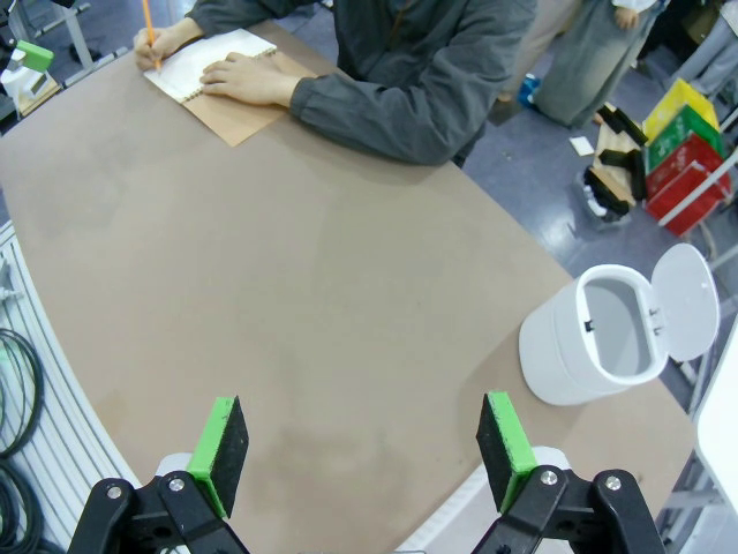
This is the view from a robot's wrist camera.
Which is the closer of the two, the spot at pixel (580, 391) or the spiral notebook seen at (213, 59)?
the spot at pixel (580, 391)
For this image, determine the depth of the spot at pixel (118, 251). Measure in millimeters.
481 mm
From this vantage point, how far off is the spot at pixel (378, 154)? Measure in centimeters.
58.9 cm
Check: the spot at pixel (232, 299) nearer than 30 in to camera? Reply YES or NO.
YES
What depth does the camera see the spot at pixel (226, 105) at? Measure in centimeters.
59.3 cm
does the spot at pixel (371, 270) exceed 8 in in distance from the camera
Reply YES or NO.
YES
